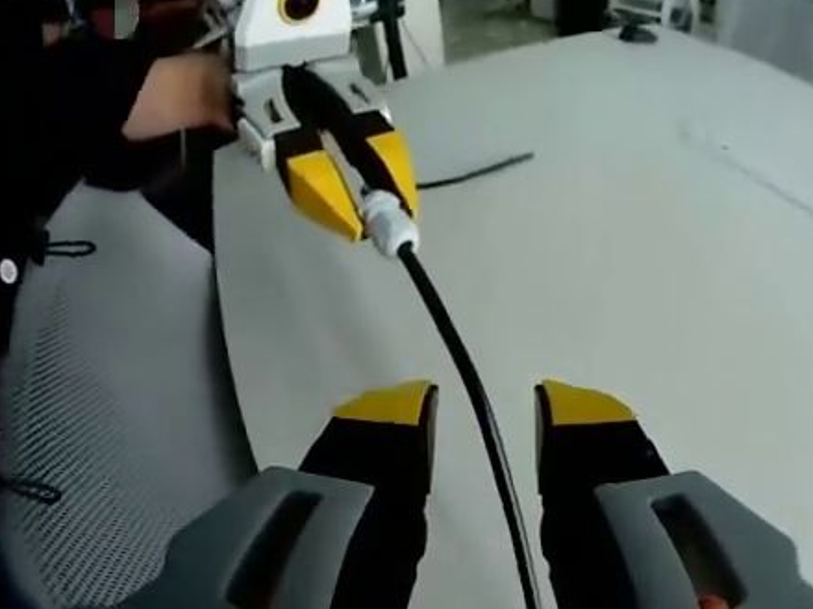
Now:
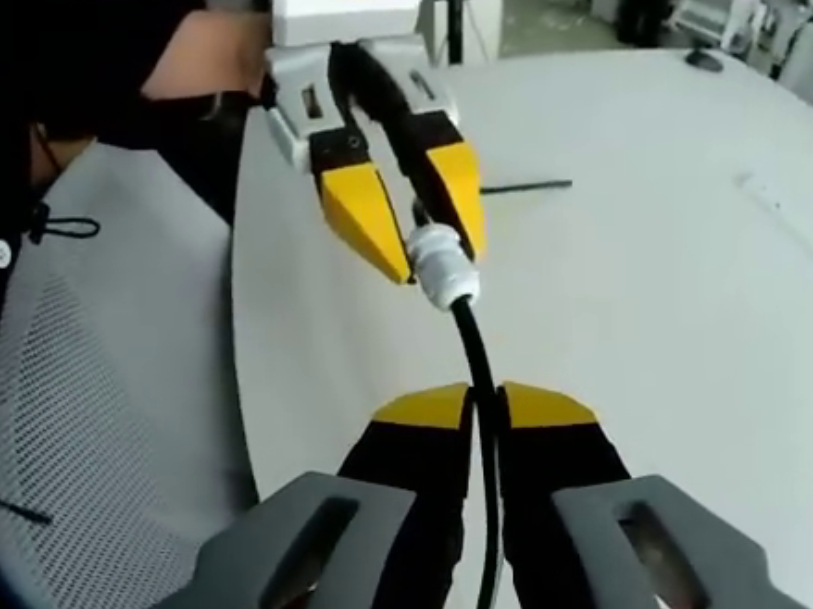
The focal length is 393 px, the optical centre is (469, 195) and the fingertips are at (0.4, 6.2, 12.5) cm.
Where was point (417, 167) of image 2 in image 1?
[360, 154]
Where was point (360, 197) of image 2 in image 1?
[318, 173]
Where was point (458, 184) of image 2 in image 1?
[393, 160]
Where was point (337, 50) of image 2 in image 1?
[288, 72]
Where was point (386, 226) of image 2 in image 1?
[340, 193]
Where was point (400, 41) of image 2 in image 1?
[338, 61]
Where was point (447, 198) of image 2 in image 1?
[386, 173]
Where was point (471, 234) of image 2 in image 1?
[407, 197]
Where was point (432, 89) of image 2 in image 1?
[366, 95]
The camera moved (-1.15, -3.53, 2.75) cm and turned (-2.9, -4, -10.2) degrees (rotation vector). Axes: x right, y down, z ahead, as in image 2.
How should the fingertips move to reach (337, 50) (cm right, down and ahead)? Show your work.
In image 1: (288, 72)
Lens distortion: too large to triangulate
Depth by eye ≈ 19.1 cm
Right of the camera ≈ -7.0 cm
Down from the camera ≈ -7.7 cm
From the fingertips = (right, down, depth) - fingertips = (-7.0, -7.7, 19.1) - (0.4, 6.2, 12.5) = (-7.4, -13.9, 6.6) cm
If I closed now, would that point be between the fingertips? no
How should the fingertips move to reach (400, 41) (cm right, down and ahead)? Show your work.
In image 1: (338, 61)
Lens distortion: too large to triangulate
Depth by eye ≈ 20.0 cm
Right of the camera ≈ -3.7 cm
Down from the camera ≈ -8.4 cm
From the fingertips = (right, down, depth) - fingertips = (-3.7, -8.4, 20.0) - (0.4, 6.2, 12.5) = (-4.1, -14.6, 7.5) cm
If I closed now, would that point be between the fingertips? no
